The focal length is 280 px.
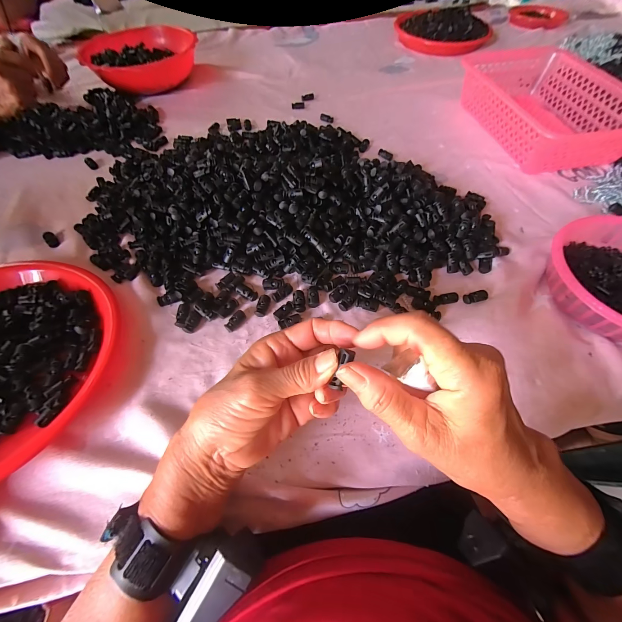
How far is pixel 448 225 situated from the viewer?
1.210ft

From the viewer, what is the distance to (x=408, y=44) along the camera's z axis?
69.3 centimetres

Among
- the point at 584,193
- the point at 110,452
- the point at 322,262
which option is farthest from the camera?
the point at 584,193

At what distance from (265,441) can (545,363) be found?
0.303 meters

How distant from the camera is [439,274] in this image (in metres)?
0.366

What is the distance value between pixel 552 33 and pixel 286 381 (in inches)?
44.42

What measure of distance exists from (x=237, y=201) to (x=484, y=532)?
1.326 feet

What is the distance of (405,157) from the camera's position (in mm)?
488

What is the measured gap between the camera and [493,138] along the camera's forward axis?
49.9 centimetres

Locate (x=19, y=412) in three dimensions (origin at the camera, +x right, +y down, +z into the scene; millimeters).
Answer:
(-280, 97, 267)

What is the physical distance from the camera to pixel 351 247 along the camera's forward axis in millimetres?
372

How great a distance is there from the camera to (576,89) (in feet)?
1.659

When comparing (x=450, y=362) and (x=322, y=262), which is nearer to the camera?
(x=450, y=362)

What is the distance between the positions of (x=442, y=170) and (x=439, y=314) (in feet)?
0.933

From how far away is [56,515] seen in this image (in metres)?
0.239

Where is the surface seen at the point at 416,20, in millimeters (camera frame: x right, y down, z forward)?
(269, -744, 713)

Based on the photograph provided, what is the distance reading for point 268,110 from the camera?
565 mm

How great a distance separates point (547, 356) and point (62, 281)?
22.33 inches

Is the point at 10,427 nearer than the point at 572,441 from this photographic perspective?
Yes

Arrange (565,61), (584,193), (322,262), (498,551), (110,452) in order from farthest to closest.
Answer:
(565,61) > (584,193) > (322,262) > (110,452) > (498,551)

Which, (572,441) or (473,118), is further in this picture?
(572,441)

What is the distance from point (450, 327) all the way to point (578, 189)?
0.346 m

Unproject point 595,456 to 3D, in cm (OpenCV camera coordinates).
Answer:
(54.5, 27.9, 53.3)
